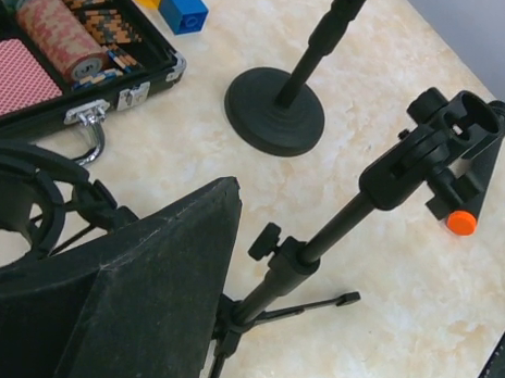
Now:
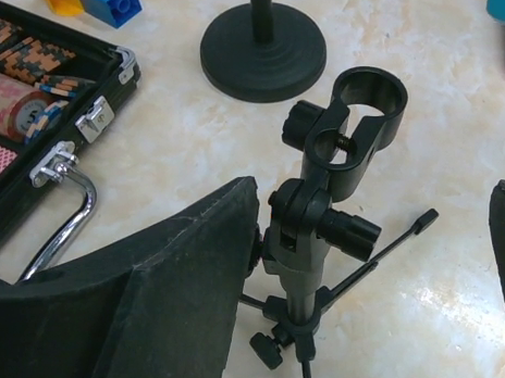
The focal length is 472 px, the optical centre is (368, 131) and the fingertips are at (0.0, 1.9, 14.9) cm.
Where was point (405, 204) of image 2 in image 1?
[326, 280]
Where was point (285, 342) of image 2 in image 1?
[215, 334]
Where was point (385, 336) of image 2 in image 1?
[268, 373]
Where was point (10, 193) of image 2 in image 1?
[45, 118]
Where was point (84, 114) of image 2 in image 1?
[129, 88]
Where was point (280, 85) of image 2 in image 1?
[277, 142]
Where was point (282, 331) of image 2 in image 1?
[219, 324]
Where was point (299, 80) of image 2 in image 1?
[292, 147]
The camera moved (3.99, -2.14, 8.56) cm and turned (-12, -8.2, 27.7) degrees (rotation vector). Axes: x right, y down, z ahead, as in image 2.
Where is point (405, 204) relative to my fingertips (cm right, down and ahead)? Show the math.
Match in image 1: (326, 280)
Lens distortion: small
With the camera's turn undone = (326, 280) rotated by (12, 8.2, -27.7) degrees = (440, 167)
Shift in y = 167 - 204 = -37 px
Pixels from centre = 167 - 131 = 36 px
Depth = (focal length * move down - pixels from centre * move ahead) / shift = (472 * (-2.14) - 36 * 8.56) / (-37) = (-1010.08 - 308.16) / (-37) = -1318.24 / (-37) = 35.6 cm
Right of the camera = (x - centre x) * depth / focal length = (405 - 368) * 35.6 / 472 = 2.8 cm
Down from the camera = (y - centre y) * depth / focal length = (204 - 131) * 35.6 / 472 = 5.5 cm
Offset = (right, down, depth) - fingertips = (2.8, 5.5, 35.6) - (0.0, 1.9, 14.9) = (2.8, 3.6, 20.7) cm
Between the fingers? no
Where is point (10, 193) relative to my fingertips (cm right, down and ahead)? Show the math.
Match in image 1: (45, 118)
Lens distortion: small
With the camera's turn undone = (45, 118) rotated by (12, 8.2, -27.7) degrees = (141, 152)
Shift in x = 141 - 10 = 131 px
Pixels from centre = 141 - 368 = -227 px
Depth = (focal length * move right - pixels from centre * move ahead) / shift = (472 * 3.99 - (-227) * 8.56) / 131 = (1883.28 - (-1943.12)) / 131 = 3826.4 / 131 = 29.2 cm
Right of the camera ≈ -22.5 cm
Down from the camera ≈ 3.9 cm
Offset = (right, down, depth) - fingertips = (-22.5, 3.9, 29.2) - (0.0, 1.9, 14.9) = (-22.5, 2.0, 14.3) cm
Between the fingers? no
